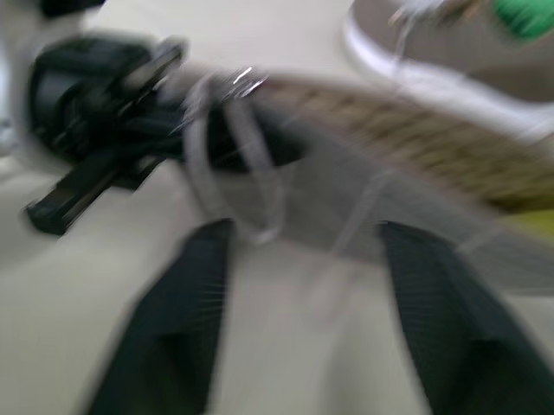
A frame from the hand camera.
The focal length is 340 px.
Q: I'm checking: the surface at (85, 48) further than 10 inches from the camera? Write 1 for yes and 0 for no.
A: 0
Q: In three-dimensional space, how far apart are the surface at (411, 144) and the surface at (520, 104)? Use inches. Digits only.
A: 10.0
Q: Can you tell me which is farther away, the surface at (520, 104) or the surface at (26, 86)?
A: surface at (520, 104)
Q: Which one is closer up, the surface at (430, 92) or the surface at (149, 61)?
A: surface at (149, 61)
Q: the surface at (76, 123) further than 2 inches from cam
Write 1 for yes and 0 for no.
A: 1
